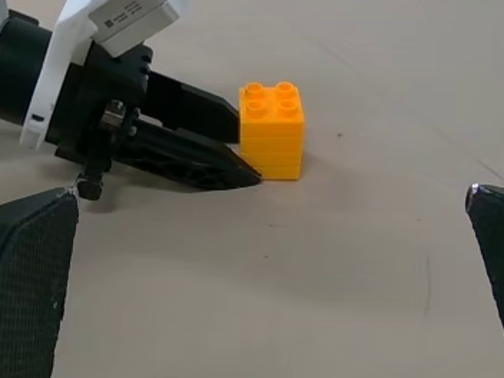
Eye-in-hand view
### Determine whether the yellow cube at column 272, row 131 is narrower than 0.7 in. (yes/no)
No.

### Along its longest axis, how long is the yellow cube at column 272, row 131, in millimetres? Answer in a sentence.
Measured along its longest side, the yellow cube at column 272, row 131 is about 50 mm.

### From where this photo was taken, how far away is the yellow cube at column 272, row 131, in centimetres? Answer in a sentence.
The yellow cube at column 272, row 131 lies at roughly 27.5 cm from the camera.

